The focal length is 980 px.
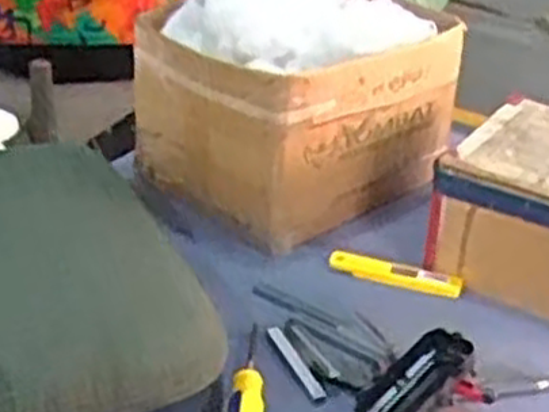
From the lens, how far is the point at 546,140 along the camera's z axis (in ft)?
3.237

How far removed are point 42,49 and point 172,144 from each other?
106.8 cm

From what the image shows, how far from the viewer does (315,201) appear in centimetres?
101.9

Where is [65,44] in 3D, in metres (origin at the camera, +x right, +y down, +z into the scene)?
(-0.441, -0.343, 2.113)

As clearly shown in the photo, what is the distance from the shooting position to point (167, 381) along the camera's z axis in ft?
2.484

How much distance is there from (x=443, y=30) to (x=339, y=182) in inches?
7.88

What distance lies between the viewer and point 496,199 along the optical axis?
0.910 metres

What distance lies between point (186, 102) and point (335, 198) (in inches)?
7.32

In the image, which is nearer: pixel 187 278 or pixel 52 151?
pixel 187 278

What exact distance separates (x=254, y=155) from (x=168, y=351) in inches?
10.22

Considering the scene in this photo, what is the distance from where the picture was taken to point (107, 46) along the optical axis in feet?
7.101

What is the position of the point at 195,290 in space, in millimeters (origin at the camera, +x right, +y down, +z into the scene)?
(-79, 86, 1003)

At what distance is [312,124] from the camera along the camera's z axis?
96.6cm

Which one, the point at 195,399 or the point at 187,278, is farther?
the point at 187,278

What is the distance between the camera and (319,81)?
948 millimetres

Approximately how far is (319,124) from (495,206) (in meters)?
0.191

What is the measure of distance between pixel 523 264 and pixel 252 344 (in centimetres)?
27.1

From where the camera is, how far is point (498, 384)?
824 mm

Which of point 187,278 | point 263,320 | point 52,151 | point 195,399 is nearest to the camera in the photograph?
point 195,399

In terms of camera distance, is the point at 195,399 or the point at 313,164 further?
the point at 313,164

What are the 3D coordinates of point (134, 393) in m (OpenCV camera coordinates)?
(-0.105, 0.142, 0.746)

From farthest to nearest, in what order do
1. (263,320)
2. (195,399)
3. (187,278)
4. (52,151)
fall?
(52,151)
(187,278)
(263,320)
(195,399)

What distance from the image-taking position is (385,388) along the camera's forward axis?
2.619 ft
